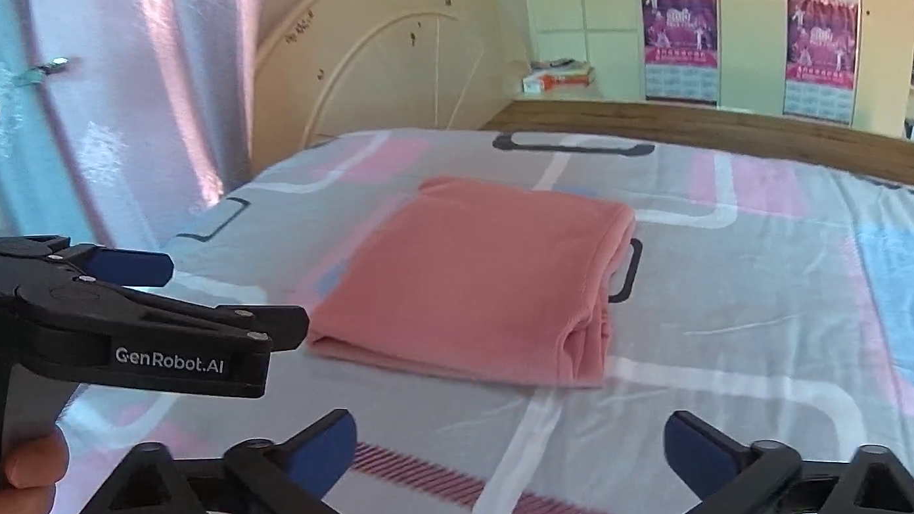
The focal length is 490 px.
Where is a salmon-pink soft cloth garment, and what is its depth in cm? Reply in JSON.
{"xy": [481, 279], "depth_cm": 42.0}
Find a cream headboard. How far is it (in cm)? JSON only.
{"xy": [405, 42], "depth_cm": 139.1}
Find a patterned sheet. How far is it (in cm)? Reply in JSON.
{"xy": [817, 309], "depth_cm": 38.8}
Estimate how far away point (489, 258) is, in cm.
43.7
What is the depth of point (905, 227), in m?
0.47
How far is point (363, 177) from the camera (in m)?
0.71
